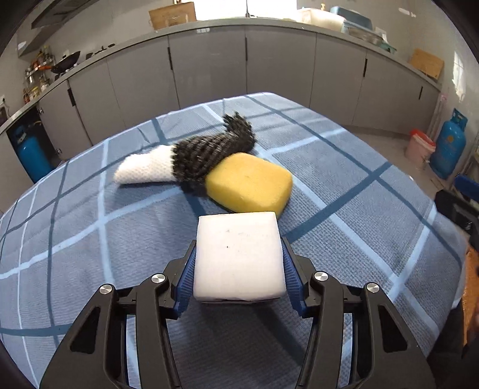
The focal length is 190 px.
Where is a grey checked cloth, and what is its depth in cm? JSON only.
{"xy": [230, 349], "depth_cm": 9.1}
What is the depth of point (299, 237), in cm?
14.9
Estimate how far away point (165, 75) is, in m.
0.86
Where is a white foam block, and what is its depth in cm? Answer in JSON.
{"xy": [238, 264], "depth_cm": 10.1}
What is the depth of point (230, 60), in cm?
83.7
